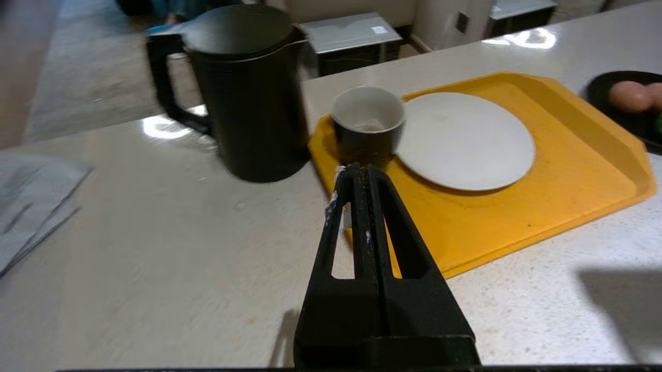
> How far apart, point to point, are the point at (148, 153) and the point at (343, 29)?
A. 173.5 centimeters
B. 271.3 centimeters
A
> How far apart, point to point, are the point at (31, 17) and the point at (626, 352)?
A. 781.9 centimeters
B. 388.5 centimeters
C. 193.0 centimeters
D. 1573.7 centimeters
B
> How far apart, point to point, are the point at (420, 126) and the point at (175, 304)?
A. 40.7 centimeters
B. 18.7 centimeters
A
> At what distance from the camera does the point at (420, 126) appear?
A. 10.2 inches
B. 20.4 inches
B
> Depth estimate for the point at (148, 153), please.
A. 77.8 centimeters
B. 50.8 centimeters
B
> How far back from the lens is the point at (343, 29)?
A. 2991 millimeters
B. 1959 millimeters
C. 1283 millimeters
B
